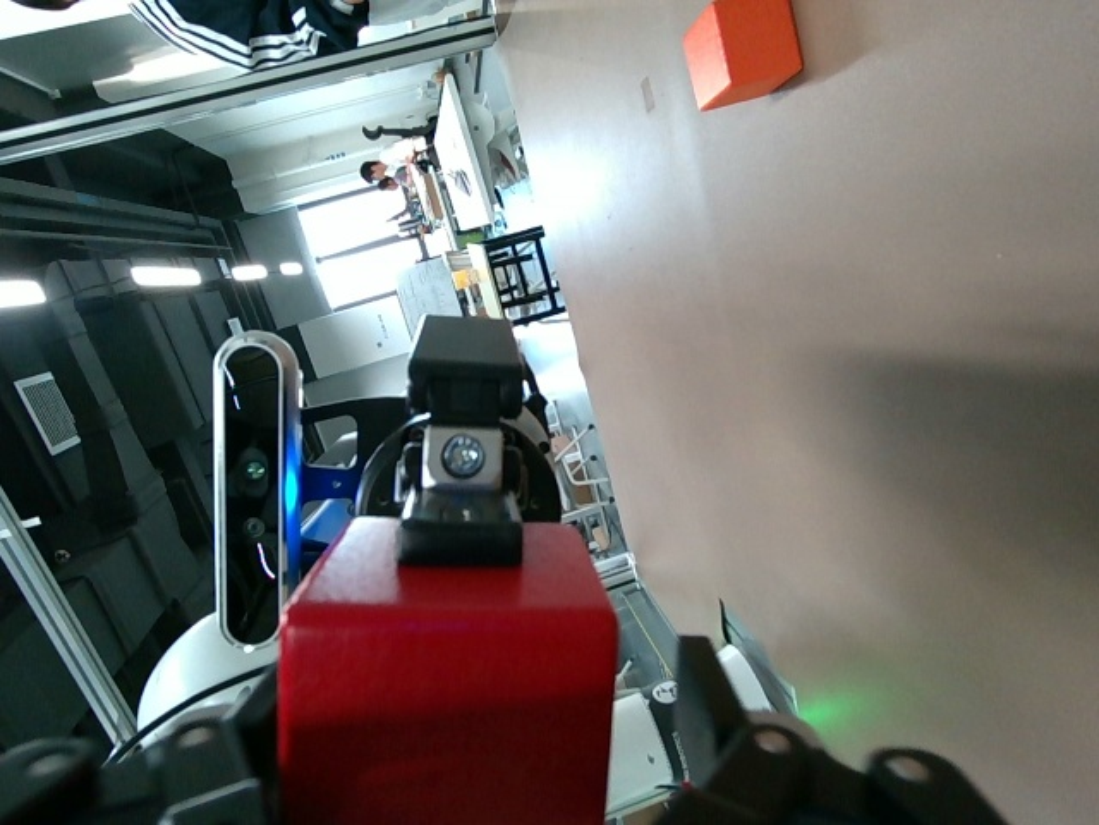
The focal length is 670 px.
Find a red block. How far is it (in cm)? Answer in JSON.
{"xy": [449, 691], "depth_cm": 11.3}
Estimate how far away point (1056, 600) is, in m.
0.327
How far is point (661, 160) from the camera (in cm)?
64.6
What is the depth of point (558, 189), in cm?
109.4
